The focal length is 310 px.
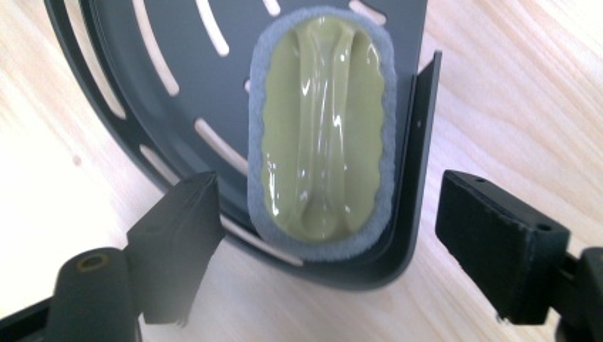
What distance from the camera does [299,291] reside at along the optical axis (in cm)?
19.3

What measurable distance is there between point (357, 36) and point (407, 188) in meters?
0.083

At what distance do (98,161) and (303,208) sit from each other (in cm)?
14.4

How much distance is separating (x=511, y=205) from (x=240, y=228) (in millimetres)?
152

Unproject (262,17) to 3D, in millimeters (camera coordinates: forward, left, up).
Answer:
(192, 24, 95)

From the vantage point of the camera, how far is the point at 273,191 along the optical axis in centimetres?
15.4

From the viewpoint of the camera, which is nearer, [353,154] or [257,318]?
[353,154]

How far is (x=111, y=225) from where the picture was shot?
0.659 ft

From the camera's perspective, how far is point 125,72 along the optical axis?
197mm

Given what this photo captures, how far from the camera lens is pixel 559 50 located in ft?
0.593

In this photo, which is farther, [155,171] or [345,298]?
[345,298]

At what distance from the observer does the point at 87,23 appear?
18.9cm

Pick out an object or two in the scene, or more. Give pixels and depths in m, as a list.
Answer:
- sponge (320, 128): 0.149 m

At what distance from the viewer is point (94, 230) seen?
0.202 meters

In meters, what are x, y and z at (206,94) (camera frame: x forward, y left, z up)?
(0.195, 0.059, 0.048)

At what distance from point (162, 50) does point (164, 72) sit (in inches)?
0.54

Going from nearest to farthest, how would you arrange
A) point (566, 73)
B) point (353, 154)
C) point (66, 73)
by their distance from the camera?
point (353, 154)
point (566, 73)
point (66, 73)

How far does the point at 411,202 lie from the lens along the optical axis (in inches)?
6.13
